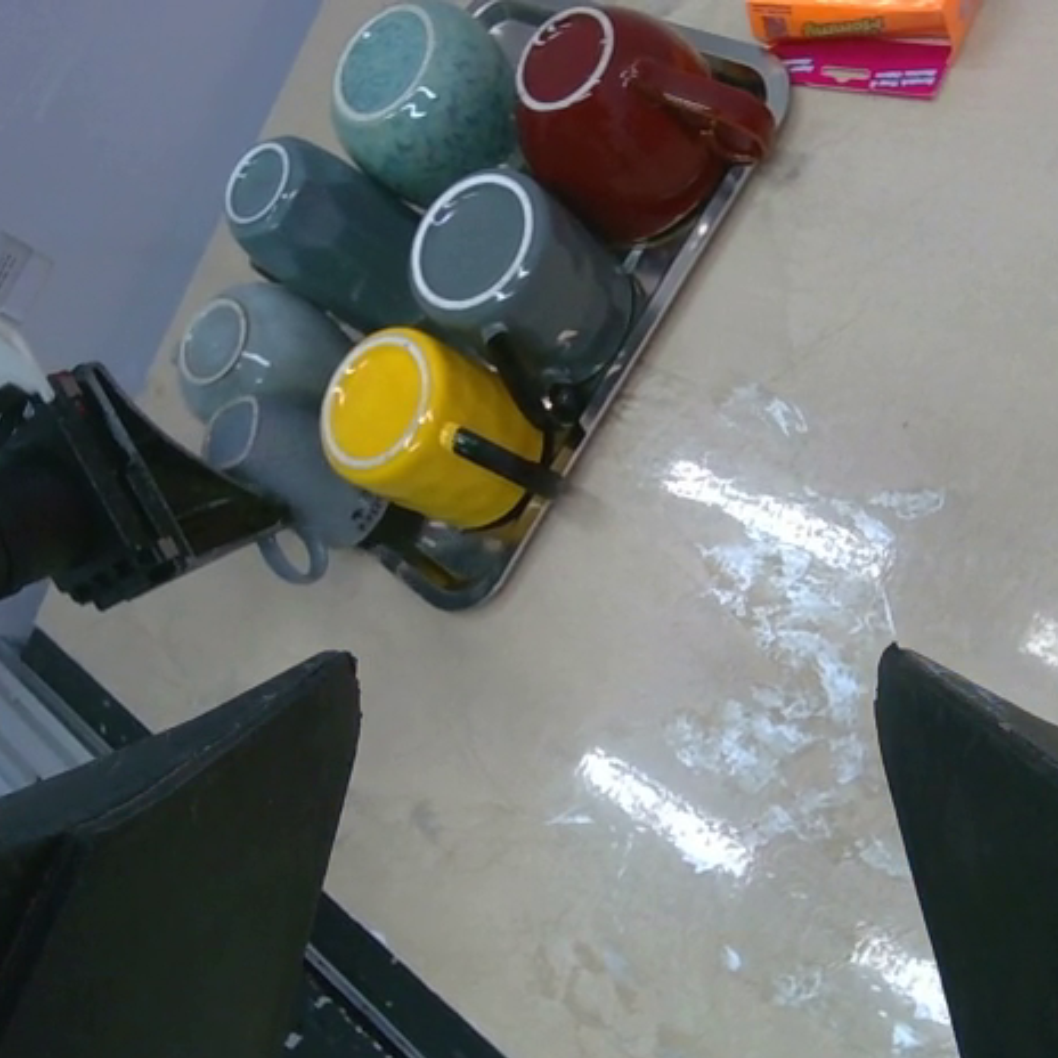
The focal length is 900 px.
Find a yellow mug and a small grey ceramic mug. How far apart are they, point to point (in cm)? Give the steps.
Yellow mug: at (425, 427), depth ≈ 42.5 cm
Small grey ceramic mug: at (263, 443), depth ≈ 46.2 cm
Difference across the image ≈ 9.2 cm
Depth difference = 46.2 - 42.5 = 3.7 cm
Straight-line distance = √(difference across the image² + depth difference²) = √(9.2² + 3.7²) = 9.9 cm
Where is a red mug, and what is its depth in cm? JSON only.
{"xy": [632, 135], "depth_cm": 43.9}
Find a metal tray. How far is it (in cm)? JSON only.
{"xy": [454, 568], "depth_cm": 51.0}
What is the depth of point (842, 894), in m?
0.386
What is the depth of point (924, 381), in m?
0.412
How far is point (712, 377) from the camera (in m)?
0.461
